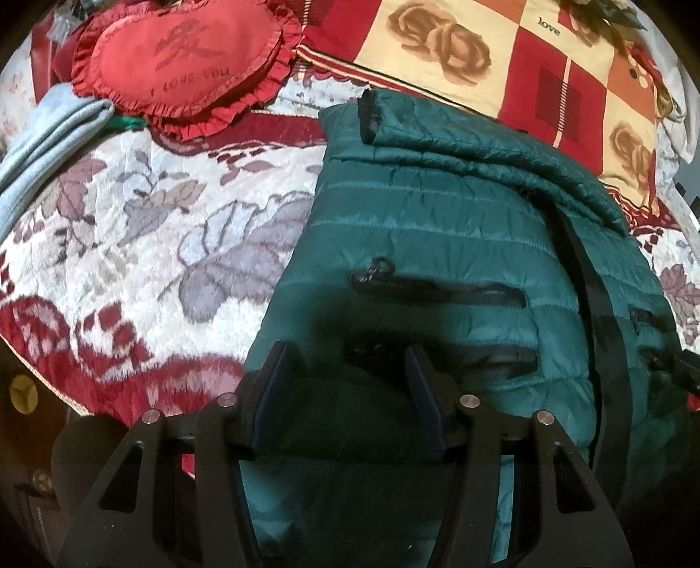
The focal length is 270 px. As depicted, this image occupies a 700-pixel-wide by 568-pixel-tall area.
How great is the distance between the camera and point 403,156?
0.226m

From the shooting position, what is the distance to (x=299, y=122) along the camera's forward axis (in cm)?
38.7

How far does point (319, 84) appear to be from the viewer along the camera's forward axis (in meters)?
0.373

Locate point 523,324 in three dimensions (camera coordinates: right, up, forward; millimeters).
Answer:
(104, -22, 132)

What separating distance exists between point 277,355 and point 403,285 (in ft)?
0.265

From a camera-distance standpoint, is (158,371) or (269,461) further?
(158,371)

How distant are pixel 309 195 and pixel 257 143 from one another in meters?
0.209

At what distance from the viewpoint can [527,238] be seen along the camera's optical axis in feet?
0.559

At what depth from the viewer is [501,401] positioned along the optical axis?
0.111m

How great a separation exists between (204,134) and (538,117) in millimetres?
600

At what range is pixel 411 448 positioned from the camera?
104mm

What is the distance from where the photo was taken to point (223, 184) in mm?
275

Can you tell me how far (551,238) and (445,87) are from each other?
347mm

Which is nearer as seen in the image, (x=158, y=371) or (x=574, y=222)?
(x=158, y=371)

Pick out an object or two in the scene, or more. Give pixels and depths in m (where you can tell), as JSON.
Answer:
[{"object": "folded light grey garment", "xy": [40, 144]}, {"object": "dark green quilted puffer jacket", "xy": [438, 245], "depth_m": 0.168}, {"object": "red heart-shaped cushion", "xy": [184, 66]}]

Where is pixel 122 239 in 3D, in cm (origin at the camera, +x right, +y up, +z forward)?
(-25.7, 5.4, 22.7)

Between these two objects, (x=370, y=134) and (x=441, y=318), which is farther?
(x=370, y=134)

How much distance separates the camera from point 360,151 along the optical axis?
0.233 meters
